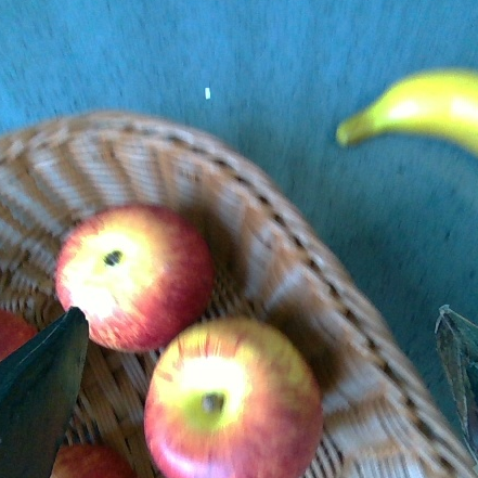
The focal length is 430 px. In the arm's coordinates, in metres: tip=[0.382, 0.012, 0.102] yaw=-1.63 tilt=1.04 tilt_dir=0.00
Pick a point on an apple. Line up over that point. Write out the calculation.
Apple: at (234, 402)
Going straight down, the gripper lands at: (256, 379)
Offset right in the image ~ -0.008 m
Offset up in the image ~ -0.007 m
Image right, in the arm's axes = (cos(yaw), sin(yaw)) = (cos(-1.63), sin(-1.63)) = (-0.059, -0.998)
Image up, in the arm's axes = (-sin(yaw), cos(yaw)) = (0.998, -0.059)
Move = offset right * image right + offset up * image up = -0.008 * (-0.059, -0.998) + (-0.007) * (0.998, -0.059) = (-0.007, 0.008) m
Goal = tip + move = (0.382, 0.012) + (-0.007, 0.008) = (0.375, 0.020) m
Length of the move = sqrt((-0.007)**2 + 0.008**2) = 0.011 m
Lined up to begin with (within 0.02 m)? 0.011 < 0.02, so yes
